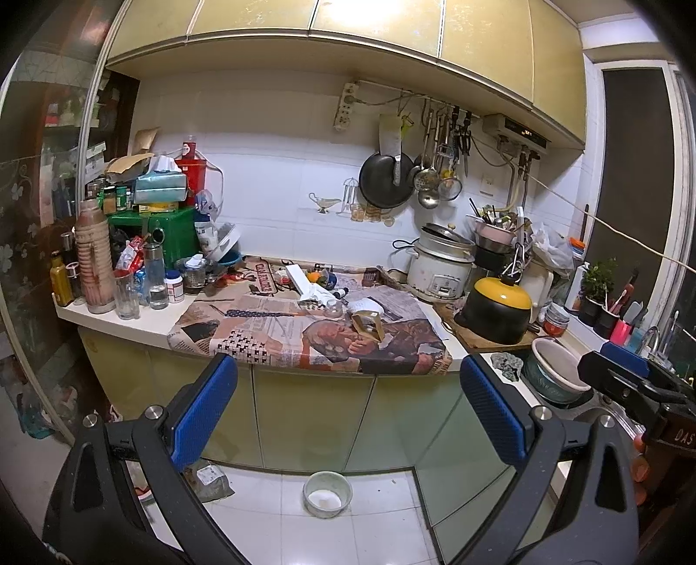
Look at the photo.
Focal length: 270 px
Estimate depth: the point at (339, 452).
roughly 0.864 meters
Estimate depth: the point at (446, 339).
roughly 0.784 meters
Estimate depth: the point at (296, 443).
roughly 0.811 meters
